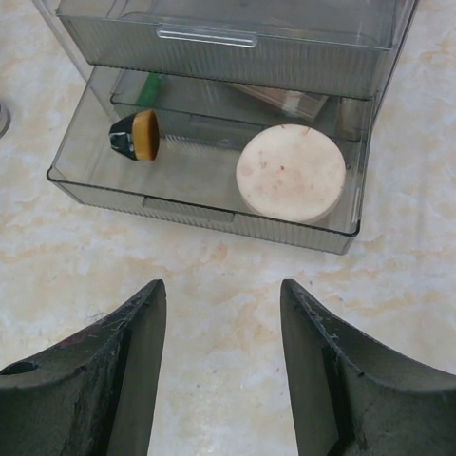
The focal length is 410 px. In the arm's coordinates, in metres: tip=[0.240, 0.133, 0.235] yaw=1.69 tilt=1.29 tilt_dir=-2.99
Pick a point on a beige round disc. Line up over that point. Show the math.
Beige round disc: at (291, 166)
Spot straight below the gripper: (261, 360)
Offset right in the picture ≈ 0.033 m
Offset up in the picture ≈ 0.142 m
Picture right, in the arm's axes = (cos(yaw), sin(yaw)) = (cos(1.69), sin(1.69)) = (-0.119, 0.993)
Picture up, in the arm's axes = (-sin(yaw), cos(yaw)) = (-0.993, -0.119)
Move = offset right × picture right + offset up × picture up = 0.033 × (-0.119, 0.993) + 0.142 × (-0.993, -0.119) = (-0.145, 0.016) m
Target = tip + move = (0.240, 0.133) + (-0.145, 0.016) = (0.095, 0.149) m
Distance to move = √((-0.145)² + 0.016²) = 0.146 m
Lined up before the move (within 0.02 m)? 0.146 ≥ 0.02, so no
